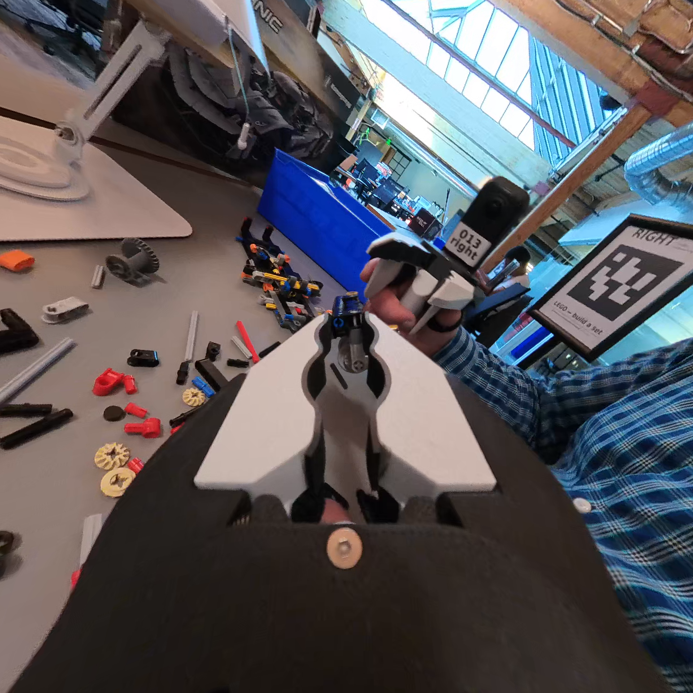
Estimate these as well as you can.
| the grey worktop @ (x=210, y=210) depth (from camera) | 39.9 centimeters |
| depth at the blue plaid sleeve @ (x=570, y=396) | 39.2 centimeters |
| far object the blue bin @ (x=318, y=221) vs pixel (x=511, y=425) | the blue bin @ (x=318, y=221) |
